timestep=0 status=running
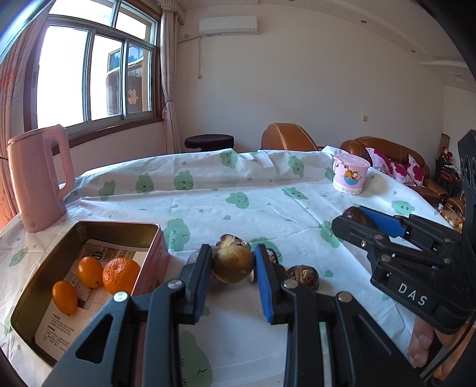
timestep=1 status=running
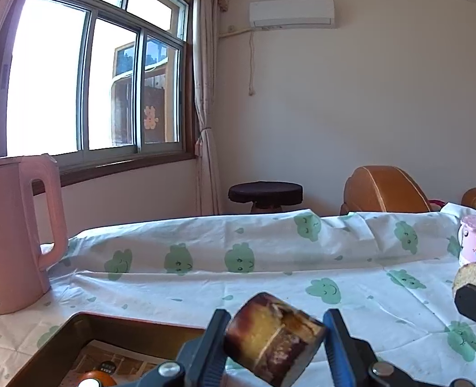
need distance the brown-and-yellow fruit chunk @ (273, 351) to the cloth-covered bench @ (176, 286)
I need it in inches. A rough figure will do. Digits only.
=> 11
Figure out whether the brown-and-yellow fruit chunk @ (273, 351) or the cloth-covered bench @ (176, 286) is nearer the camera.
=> brown-and-yellow fruit chunk
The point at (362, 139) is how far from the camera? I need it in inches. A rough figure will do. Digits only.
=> 90
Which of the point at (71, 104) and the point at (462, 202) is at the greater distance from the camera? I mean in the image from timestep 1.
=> point at (462, 202)
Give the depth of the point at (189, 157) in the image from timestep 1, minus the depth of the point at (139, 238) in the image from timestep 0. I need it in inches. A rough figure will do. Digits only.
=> 84
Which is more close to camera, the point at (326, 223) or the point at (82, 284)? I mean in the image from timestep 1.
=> point at (82, 284)
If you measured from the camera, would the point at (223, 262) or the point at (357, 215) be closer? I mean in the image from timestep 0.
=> point at (223, 262)
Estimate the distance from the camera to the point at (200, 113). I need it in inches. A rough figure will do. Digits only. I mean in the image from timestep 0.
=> 89
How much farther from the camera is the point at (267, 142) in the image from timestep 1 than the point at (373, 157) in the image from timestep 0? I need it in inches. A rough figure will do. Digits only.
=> 32
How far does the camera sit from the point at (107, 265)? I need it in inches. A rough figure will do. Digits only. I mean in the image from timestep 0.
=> 6
